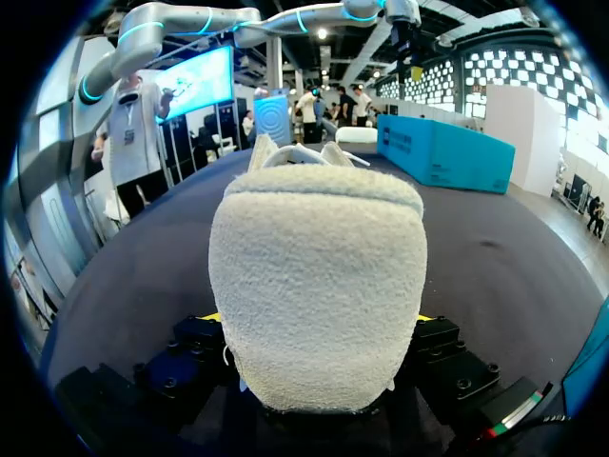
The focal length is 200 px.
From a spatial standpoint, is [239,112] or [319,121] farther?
[239,112]

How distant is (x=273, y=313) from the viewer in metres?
0.05

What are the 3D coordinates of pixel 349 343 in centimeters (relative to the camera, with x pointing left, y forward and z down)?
(-0.9, 5.1, 3.2)

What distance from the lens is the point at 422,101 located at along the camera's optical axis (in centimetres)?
501.5

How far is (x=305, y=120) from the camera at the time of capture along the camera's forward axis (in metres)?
3.11

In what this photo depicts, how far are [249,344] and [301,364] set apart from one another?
0.02 meters

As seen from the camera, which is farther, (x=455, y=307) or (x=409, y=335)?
(x=455, y=307)

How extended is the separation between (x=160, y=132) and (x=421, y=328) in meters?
2.80

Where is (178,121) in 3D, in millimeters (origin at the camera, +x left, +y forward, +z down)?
(1968, 1987, -1588)

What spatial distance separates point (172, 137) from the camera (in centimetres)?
189.2

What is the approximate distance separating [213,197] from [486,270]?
1.479 ft

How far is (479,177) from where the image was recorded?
339mm

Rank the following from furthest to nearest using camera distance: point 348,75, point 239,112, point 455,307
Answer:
point 348,75, point 239,112, point 455,307

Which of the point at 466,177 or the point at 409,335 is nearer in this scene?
the point at 409,335

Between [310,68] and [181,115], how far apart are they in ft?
18.72

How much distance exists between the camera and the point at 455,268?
17.0cm

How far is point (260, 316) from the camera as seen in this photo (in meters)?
0.05

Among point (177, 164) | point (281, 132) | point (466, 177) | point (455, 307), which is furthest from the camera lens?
point (281, 132)

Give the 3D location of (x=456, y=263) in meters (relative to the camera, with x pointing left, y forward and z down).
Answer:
(-0.148, 0.176, 0.031)

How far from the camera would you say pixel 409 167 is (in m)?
0.42

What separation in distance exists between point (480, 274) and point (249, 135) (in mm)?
4599

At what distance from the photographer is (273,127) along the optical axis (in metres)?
2.83

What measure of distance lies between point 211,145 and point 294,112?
5.219 feet
